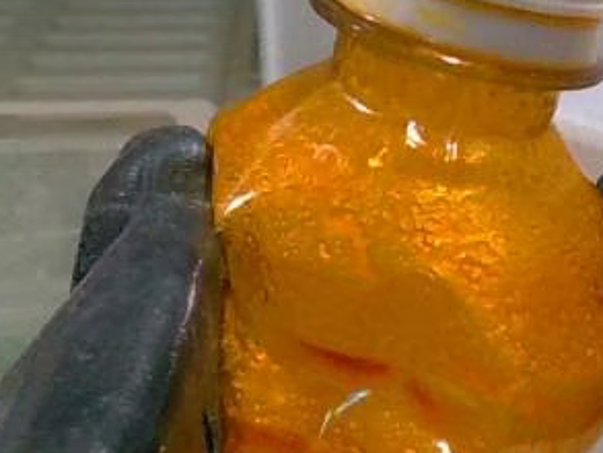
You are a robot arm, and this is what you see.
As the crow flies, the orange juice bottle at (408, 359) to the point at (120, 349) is 2.7 cm.
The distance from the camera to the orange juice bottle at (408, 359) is 7.8 cm.
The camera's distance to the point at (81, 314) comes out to 6.8 cm.
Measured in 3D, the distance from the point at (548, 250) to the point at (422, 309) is 1.4 cm.
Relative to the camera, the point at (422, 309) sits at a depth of 7.6 cm.
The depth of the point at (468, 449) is 7.8 cm.
